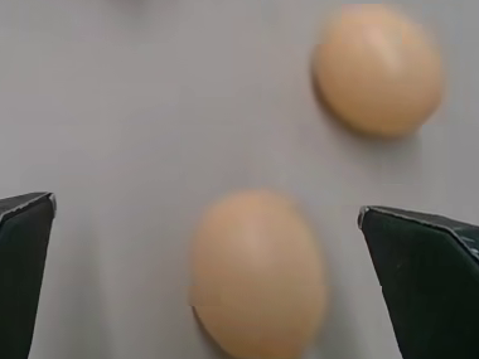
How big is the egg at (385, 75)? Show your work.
Actual size ≈ 4.7 cm
Endpoints: (323, 33), (435, 110)
Size in pixels = √((435 - 323)² + (110 - 33)²) = 136 px
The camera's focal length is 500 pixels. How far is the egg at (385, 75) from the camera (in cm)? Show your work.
Depth = focal length · actual size / size in pixels = 500 · 4.7 / 136 = 17.3 cm
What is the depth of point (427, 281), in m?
0.078
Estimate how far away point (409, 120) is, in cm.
16.8
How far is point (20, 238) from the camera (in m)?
0.078
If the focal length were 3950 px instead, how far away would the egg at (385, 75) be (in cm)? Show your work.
Depth = focal length · actual size / size in pixels = 3950 · 4.7 / 136 = 136.5 cm
